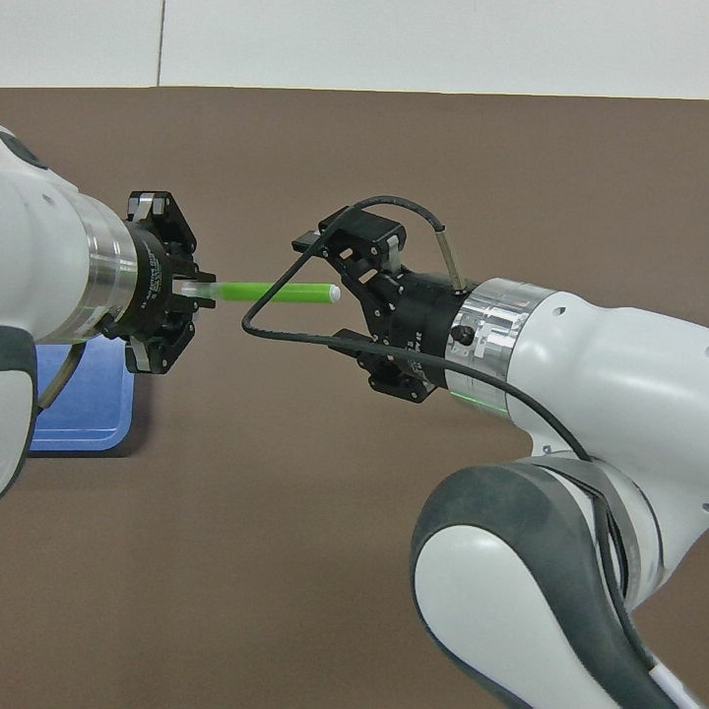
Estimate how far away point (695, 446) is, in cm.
32.7
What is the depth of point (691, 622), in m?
0.841
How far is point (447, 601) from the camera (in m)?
0.307
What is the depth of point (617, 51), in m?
0.942
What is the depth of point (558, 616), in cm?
28.6
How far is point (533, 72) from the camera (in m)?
0.940
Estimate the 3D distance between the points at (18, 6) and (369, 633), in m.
0.979
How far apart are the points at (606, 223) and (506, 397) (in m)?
0.589
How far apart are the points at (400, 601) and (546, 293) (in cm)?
56.2
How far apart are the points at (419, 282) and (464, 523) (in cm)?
19.4
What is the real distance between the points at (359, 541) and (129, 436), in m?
0.318
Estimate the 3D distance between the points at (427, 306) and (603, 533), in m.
0.185
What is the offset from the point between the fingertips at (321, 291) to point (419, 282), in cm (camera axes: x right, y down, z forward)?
8.3, 0.3, -9.8
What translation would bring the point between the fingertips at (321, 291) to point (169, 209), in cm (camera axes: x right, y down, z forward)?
-9.9, -5.4, -6.1
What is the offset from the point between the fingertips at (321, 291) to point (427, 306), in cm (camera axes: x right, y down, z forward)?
8.9, 2.0, -11.6
